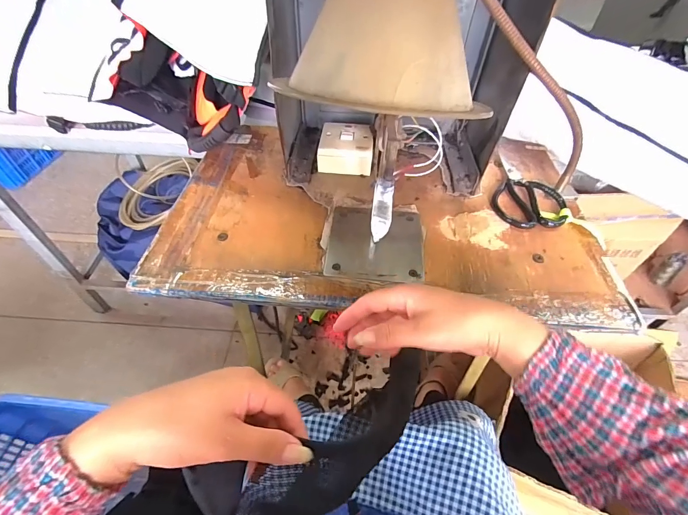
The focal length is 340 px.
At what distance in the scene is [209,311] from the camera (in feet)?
4.037

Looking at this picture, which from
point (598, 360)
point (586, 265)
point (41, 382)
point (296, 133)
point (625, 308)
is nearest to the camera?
point (598, 360)

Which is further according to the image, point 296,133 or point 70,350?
point 70,350

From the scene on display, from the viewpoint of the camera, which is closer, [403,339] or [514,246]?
[403,339]

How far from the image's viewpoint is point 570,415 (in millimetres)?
249

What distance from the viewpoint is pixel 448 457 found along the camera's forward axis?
15.95 inches

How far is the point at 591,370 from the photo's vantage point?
0.251 m

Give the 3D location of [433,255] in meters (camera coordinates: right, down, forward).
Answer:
(0.118, -0.003, 0.454)

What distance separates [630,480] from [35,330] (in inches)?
64.14

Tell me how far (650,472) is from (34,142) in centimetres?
106.7

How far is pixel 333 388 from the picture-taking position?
1.089 m

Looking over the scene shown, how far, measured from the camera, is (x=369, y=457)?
0.330 metres

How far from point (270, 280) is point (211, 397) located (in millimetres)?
192

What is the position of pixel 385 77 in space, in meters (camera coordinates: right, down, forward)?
(0.033, -0.144, 0.273)

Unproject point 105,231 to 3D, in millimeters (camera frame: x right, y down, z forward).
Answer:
(-866, -95, 1245)

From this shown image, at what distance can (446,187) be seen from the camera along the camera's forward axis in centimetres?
54.9

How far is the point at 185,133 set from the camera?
2.025ft

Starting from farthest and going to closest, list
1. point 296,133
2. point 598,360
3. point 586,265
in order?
point 296,133, point 586,265, point 598,360

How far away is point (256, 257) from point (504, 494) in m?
0.404

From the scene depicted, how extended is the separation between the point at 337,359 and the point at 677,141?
994 millimetres

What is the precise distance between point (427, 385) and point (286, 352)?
15.40 inches

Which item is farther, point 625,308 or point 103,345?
point 103,345

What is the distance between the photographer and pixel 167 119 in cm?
62.4
